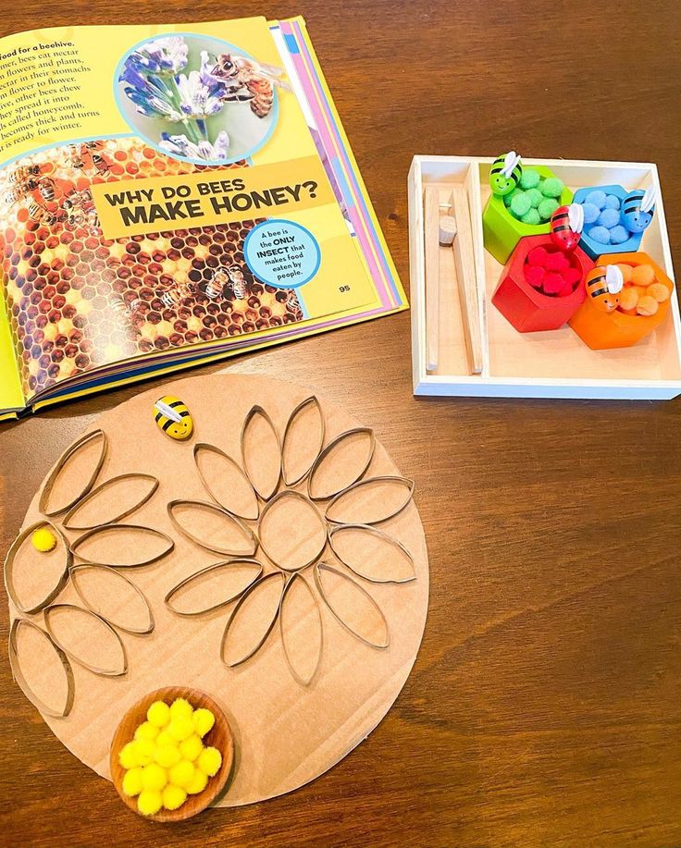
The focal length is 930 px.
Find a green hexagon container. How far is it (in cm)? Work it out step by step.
Pixel: (511, 226)
Endpoints: (486, 249), (555, 175)
Size in the image = √((555 − 486)² + (249 − 175)²) = 101 px
Actual size ≈ 6.0 cm
Depth = focal length × actual size ÷ size in the image = 930 × 6.0 ÷ 101 = 55.2 cm
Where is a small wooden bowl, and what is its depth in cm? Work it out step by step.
Pixel: (209, 739)
Endpoints: (164, 688), (189, 817)
Size in the image = √((189 − 164)² + (817 − 688)²) = 131 px
Actual size ≈ 6.4 cm
Depth = focal length × actual size ÷ size in the image = 930 × 6.4 ÷ 131 = 45.4 cm
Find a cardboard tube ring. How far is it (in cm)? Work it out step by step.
Pixel: (283, 632)
Endpoints: (296, 571), (305, 685)
Size in the image = √((305 − 296)² + (685 − 571)²) = 114 px
Actual size ≈ 6.0 cm
Depth = focal length × actual size ÷ size in the image = 930 × 6.0 ÷ 114 = 48.9 cm
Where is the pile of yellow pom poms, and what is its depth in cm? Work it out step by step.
Pixel: (169, 756)
Endpoints: (142, 813), (191, 705)
Size in the image = √((191 − 142)² + (813 − 705)²) = 119 px
Actual size ≈ 5.6 cm
Depth = focal length × actual size ÷ size in the image = 930 × 5.6 ÷ 119 = 43.8 cm
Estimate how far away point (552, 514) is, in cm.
51.8
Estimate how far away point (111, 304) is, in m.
0.517
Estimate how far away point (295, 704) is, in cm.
46.9
